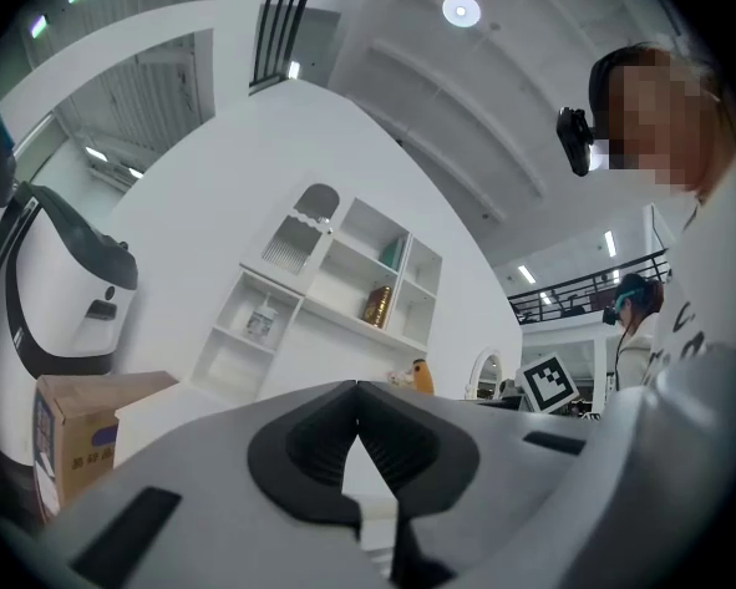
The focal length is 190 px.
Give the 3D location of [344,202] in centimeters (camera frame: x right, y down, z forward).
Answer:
(-12.3, -49.3, 93.5)

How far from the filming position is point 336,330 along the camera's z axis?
1030 mm

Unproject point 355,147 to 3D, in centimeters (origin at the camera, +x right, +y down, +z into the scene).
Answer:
(-9.9, -134.8, 145.5)

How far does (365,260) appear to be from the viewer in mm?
974

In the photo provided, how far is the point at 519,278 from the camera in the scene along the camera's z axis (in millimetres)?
5505

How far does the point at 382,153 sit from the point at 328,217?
4.228 feet

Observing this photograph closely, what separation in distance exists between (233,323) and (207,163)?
109.2 centimetres

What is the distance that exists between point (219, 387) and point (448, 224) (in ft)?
7.202

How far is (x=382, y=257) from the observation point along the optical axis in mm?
1219

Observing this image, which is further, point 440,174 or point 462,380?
point 440,174

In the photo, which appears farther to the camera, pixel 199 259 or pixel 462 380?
pixel 462 380

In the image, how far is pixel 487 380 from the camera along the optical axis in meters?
1.645

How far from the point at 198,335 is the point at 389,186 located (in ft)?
5.676

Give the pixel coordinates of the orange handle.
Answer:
(422, 376)

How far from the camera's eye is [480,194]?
15.888 feet

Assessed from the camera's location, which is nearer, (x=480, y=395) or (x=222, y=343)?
(x=222, y=343)

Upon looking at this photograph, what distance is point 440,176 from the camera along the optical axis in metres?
4.824

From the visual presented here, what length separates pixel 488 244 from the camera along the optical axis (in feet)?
18.978
